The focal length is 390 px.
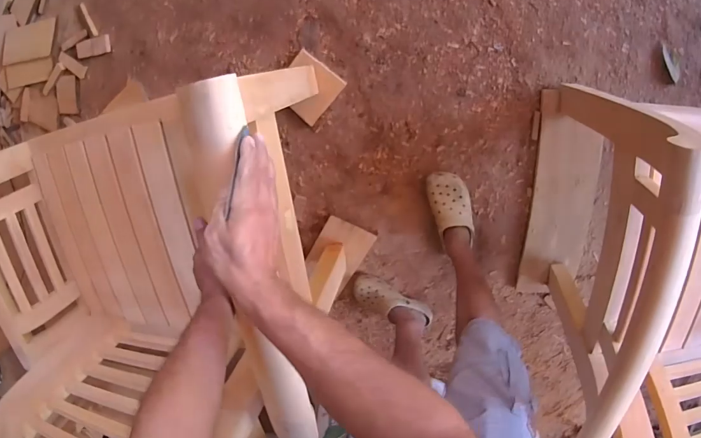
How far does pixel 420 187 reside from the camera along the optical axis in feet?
3.58

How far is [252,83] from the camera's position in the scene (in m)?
0.63

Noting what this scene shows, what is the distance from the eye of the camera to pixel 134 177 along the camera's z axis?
0.75 m

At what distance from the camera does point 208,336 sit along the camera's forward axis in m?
0.45

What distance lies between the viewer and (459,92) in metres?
0.97

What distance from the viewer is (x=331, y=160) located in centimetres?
110.8

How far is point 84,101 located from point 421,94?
46.05 inches

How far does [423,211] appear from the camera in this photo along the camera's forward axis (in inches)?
44.17

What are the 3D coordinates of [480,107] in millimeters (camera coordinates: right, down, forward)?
(352, -289, 977)

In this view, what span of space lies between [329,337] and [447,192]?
29.94 inches

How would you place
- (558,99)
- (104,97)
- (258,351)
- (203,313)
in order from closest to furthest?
(203,313) < (258,351) < (558,99) < (104,97)

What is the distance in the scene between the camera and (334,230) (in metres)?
1.16

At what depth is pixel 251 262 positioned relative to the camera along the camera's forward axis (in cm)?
37.1

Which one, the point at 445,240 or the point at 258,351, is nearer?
the point at 258,351

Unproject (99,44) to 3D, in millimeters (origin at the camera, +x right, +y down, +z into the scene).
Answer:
(-824, -598, 1025)

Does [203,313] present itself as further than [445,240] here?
No

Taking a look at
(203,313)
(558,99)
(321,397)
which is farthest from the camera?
(558,99)

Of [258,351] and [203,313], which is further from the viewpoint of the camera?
[258,351]

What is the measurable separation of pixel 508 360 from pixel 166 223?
755 millimetres

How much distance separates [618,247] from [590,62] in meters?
0.54

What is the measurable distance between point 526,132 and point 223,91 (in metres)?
0.86

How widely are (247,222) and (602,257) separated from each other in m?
0.73

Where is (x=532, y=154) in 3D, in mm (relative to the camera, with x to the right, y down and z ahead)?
(511, -171, 995)
